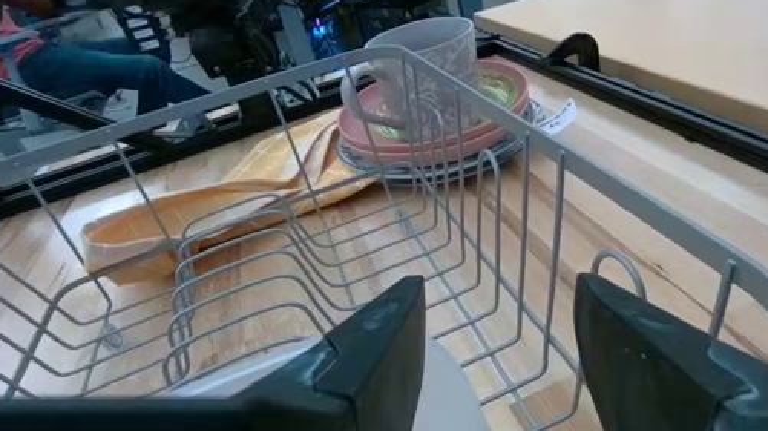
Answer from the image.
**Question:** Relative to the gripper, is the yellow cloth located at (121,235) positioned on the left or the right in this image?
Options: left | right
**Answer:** left

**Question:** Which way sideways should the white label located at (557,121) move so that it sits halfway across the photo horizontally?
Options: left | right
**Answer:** left

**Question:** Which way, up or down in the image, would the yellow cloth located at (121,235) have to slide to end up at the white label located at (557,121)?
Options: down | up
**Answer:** up

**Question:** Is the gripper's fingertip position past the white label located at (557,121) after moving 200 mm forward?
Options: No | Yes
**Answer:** No

